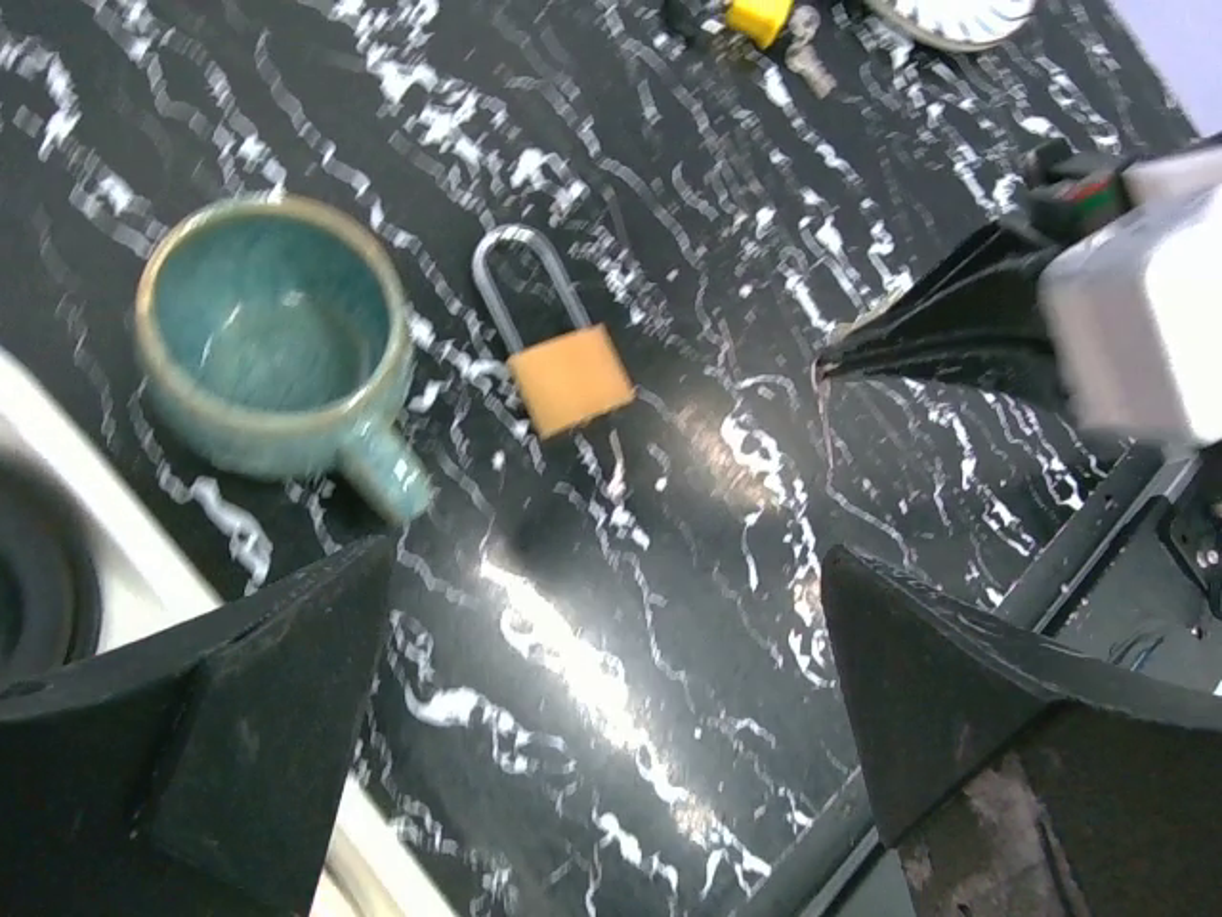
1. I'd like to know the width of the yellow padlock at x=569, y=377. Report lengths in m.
Approximately 0.047m.
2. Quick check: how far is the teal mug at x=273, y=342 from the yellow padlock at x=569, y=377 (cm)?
Straight line: 14.3cm.
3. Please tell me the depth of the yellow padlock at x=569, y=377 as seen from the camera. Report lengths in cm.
It's roughly 38.9cm from the lens.
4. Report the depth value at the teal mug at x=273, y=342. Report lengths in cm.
It's about 34.7cm away.
